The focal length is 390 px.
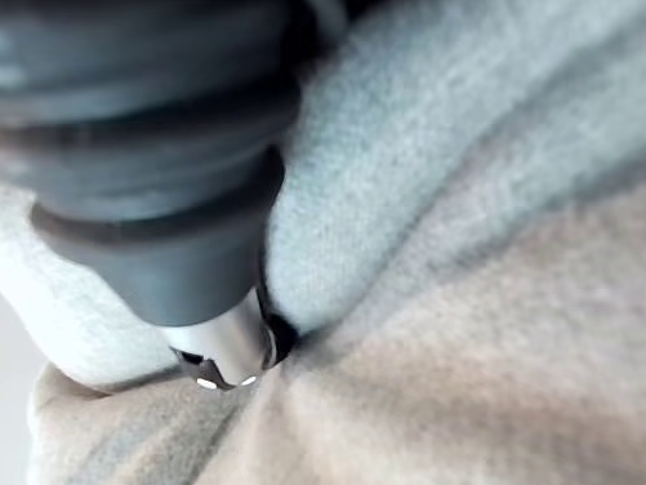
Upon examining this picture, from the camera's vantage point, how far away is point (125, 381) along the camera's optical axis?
0.102m

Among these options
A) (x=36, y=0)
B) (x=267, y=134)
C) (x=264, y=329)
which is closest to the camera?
(x=36, y=0)

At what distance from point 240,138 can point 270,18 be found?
0.017 meters

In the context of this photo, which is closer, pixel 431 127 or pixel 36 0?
pixel 36 0

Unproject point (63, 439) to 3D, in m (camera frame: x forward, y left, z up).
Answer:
(0.100, 0.072, -0.054)

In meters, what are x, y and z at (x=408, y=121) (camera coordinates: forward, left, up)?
(0.068, -0.014, 0.020)

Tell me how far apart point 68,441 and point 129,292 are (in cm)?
5.8

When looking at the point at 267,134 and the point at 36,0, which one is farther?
the point at 267,134

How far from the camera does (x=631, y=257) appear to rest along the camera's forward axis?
0.167ft

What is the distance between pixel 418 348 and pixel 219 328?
41 millimetres

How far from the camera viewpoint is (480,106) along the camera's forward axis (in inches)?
2.51

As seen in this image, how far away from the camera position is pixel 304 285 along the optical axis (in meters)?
0.081

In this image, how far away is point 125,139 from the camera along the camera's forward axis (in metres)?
0.055

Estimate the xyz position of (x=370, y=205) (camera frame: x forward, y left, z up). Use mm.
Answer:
(74, -9, 7)

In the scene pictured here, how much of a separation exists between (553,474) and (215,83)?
71 mm

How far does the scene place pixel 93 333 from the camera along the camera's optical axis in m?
0.092

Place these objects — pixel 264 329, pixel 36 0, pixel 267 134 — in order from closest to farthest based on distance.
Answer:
pixel 36 0, pixel 267 134, pixel 264 329

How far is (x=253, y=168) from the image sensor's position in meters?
0.070

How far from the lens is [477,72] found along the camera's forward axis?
0.203ft

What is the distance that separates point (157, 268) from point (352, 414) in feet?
0.149

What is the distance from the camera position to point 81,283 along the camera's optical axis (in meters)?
0.087
